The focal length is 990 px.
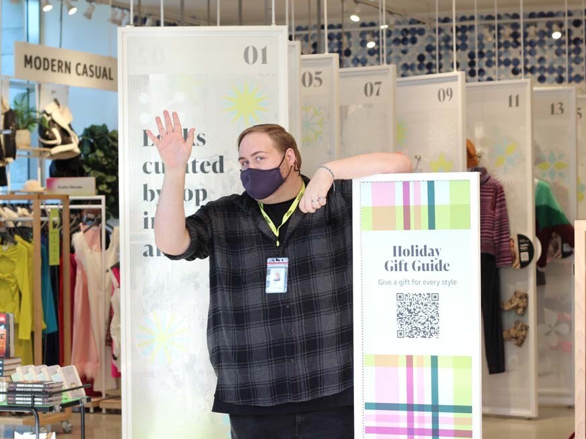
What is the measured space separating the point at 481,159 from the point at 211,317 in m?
4.60

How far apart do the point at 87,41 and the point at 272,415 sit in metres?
9.44

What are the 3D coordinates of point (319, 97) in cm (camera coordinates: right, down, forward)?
(16, -76, 619)

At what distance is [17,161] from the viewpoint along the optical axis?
37.7 ft

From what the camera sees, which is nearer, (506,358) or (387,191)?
(387,191)

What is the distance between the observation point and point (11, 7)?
11.2m

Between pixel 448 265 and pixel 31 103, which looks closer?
pixel 448 265

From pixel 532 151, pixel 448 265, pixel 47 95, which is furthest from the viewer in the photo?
pixel 47 95

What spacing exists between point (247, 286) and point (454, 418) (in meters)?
0.76

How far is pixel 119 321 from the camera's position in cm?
785

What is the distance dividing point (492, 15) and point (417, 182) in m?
8.28

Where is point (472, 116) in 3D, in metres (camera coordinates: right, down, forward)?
(1.37, -0.79, 7.53)

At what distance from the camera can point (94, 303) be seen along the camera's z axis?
25.6ft

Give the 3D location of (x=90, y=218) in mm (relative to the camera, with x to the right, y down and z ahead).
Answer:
(-1666, -8, 8155)

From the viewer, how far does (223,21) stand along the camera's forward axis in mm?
11602

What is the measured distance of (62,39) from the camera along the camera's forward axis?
11.7m

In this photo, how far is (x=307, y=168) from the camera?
622 cm

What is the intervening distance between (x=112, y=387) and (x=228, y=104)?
435 cm

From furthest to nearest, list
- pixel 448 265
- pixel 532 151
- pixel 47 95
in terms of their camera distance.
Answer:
pixel 47 95, pixel 532 151, pixel 448 265

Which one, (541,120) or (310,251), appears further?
(541,120)

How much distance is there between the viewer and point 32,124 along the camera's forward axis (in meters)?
9.79

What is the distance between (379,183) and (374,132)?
350cm

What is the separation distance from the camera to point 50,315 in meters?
7.56
